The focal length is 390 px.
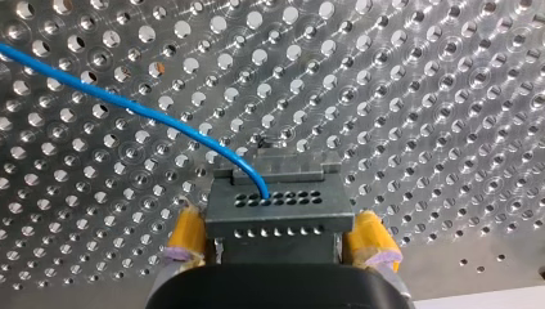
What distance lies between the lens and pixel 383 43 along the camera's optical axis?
0.734 feet

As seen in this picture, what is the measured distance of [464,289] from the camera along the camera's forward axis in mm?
323

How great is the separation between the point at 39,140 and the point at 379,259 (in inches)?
8.80

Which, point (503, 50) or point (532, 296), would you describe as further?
point (532, 296)

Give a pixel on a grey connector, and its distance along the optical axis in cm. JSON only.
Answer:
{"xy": [279, 209], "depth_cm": 11.8}

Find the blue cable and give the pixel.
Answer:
[129, 107]

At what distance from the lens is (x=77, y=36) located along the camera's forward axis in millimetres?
215

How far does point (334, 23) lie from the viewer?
21.7 cm

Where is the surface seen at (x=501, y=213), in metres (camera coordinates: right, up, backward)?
(0.168, -0.035, -0.286)

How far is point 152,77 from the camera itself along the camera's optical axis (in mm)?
228

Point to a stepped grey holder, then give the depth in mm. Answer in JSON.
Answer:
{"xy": [276, 166], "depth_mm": 129}

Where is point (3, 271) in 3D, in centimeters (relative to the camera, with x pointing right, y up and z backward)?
(-20.6, -8.0, -29.3)

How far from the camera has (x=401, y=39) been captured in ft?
0.732

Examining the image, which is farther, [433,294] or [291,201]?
[433,294]

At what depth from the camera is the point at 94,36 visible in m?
0.216

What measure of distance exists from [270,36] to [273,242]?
138mm

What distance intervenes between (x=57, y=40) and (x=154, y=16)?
57 mm

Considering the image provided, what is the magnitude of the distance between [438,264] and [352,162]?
121mm

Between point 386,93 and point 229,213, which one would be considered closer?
point 229,213

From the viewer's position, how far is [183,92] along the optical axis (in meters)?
0.233
